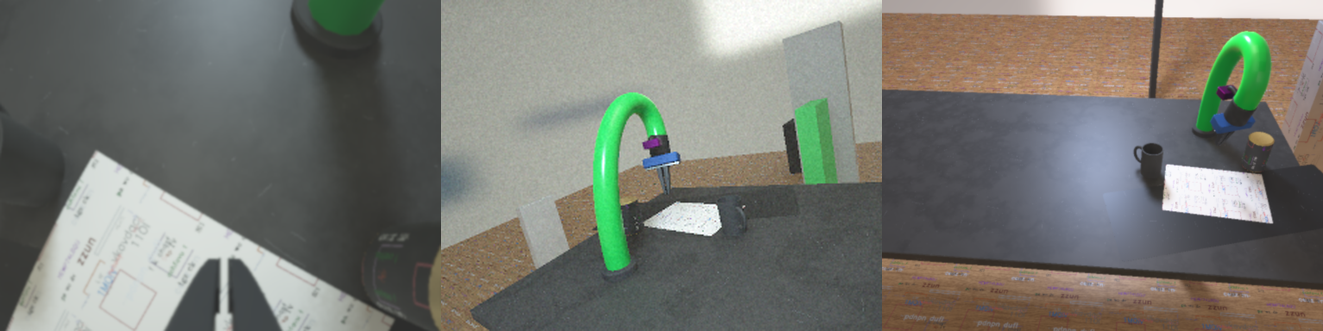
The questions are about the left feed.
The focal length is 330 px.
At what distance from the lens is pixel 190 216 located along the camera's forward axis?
0.26 m

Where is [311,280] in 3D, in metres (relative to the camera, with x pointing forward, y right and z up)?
(0.241, 0.072, -0.090)

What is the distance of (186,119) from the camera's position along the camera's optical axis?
0.27 metres

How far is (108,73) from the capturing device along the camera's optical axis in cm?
28.8

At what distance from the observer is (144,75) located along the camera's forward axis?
285 mm

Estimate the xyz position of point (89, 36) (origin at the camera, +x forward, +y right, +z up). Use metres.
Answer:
(0.299, -0.132, 0.133)

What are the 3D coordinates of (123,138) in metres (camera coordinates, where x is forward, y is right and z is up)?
(0.274, -0.084, 0.024)

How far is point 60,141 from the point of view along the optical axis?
27.6cm

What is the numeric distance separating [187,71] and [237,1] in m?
0.09

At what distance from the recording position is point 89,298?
0.805 feet

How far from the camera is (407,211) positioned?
249 millimetres

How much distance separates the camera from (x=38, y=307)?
24.5 centimetres

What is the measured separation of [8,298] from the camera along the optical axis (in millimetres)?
247
